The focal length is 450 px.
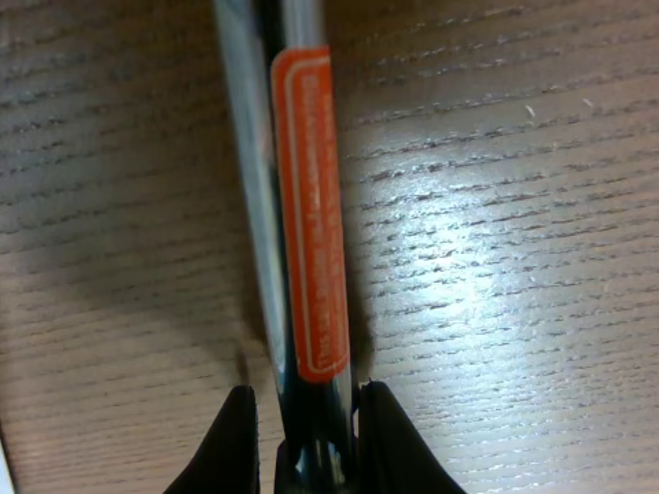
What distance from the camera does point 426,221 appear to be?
0.253 ft

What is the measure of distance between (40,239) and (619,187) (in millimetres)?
101

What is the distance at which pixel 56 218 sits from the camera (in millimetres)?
76

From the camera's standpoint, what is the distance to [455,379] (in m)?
0.102

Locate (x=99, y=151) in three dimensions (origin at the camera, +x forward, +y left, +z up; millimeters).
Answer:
(69, 36, 15)

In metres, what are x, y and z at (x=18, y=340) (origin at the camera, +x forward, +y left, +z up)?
(0.092, 0.065, -0.020)

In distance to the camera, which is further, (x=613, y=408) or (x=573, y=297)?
(x=613, y=408)

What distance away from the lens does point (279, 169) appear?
6.3 cm

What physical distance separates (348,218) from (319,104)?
22 mm

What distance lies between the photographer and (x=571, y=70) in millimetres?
64

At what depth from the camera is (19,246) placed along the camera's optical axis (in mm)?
79

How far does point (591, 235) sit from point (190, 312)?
0.253 ft

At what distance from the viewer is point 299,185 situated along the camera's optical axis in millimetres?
64

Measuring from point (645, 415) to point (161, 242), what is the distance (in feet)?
0.409

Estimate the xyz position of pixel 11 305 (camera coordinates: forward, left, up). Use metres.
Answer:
(0.087, 0.062, -0.011)

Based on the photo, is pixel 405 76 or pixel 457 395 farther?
pixel 457 395

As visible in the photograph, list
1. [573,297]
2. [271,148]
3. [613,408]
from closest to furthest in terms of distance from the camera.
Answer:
[271,148]
[573,297]
[613,408]

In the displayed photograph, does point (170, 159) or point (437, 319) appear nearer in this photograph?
point (170, 159)

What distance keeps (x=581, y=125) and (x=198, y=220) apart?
0.208ft

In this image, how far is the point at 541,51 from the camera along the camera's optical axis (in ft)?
0.203

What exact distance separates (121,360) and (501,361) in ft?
0.275

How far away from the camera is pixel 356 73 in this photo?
0.063 meters

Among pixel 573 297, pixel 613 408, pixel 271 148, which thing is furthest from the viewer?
pixel 613 408
